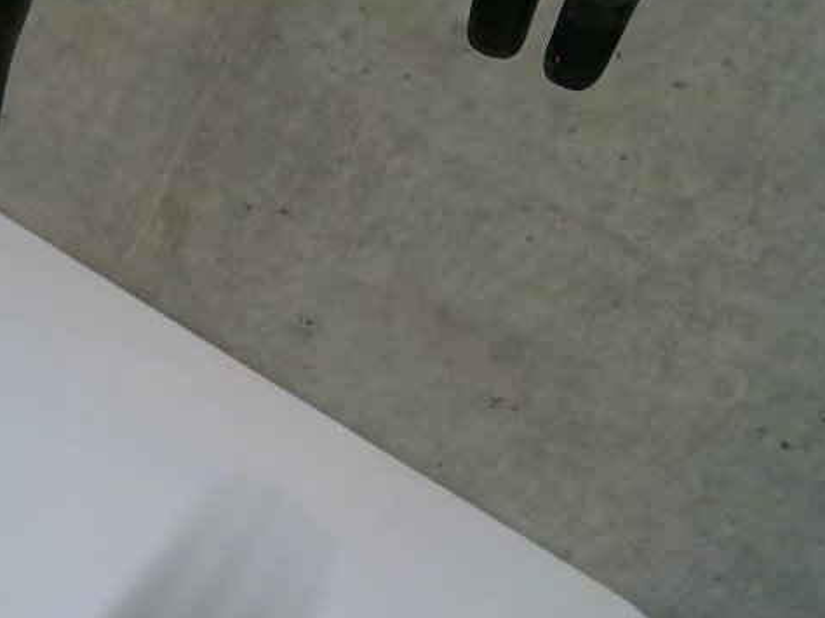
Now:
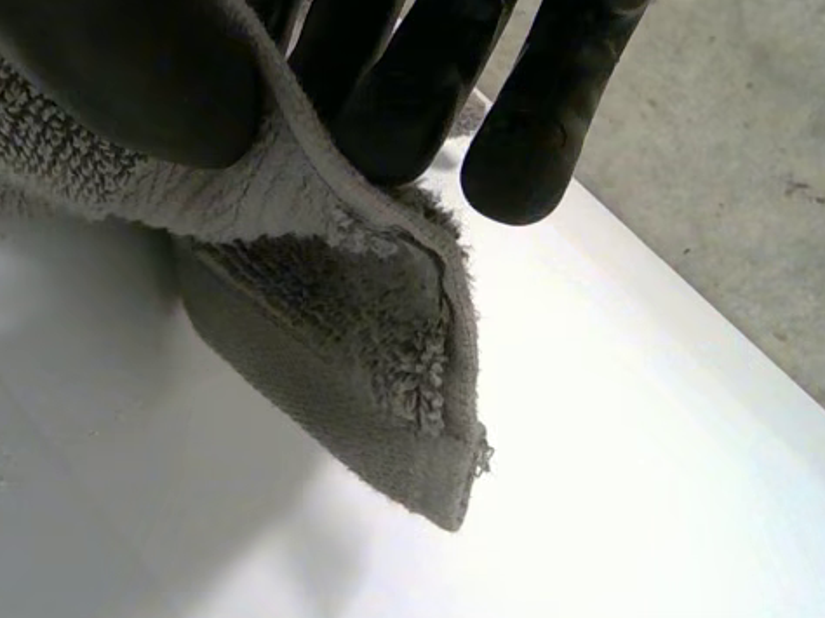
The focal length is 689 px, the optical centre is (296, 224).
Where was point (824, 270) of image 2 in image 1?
[534, 459]
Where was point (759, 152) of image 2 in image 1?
[464, 381]
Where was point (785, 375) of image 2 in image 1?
[533, 550]
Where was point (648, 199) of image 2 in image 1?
[400, 430]
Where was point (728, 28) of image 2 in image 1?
[415, 296]
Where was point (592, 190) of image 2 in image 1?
[358, 432]
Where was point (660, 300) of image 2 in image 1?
[417, 534]
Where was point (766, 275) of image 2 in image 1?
[499, 471]
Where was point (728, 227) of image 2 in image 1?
[462, 440]
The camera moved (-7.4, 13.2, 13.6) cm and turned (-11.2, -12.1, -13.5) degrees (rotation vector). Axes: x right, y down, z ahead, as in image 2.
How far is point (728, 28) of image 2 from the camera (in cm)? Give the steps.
Same point in image 1: (415, 296)
Lens distortion: small
With the camera's turn undone = (415, 296) rotated by (11.2, 12.1, 13.5) degrees = (565, 207)
Shift in y = 207 - 28 = 179 px
Pixels from centre = 207 - 224 = -17 px
Depth = (focal length × move down - pixels from centre × move ahead) / shift = (689 × 13.2 - (-17) × 13.6) / 179 = (9094.8 - (-231.2)) / 179 = 9326 / 179 = 52.1 cm
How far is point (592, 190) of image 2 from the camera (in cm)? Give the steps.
Same point in image 1: (358, 432)
Lens distortion: small
With the camera's turn undone = (358, 432) rotated by (11.2, 12.1, 13.5) degrees = (468, 322)
Shift in y = 322 - 190 = 132 px
Pixels from centre = 322 - 224 = 98 px
Depth = (focal length × move down - pixels from centre × move ahead) / shift = (689 × 13.2 - 98 × 13.6) / 132 = (9094.8 - 1332.8) / 132 = 7762 / 132 = 58.8 cm
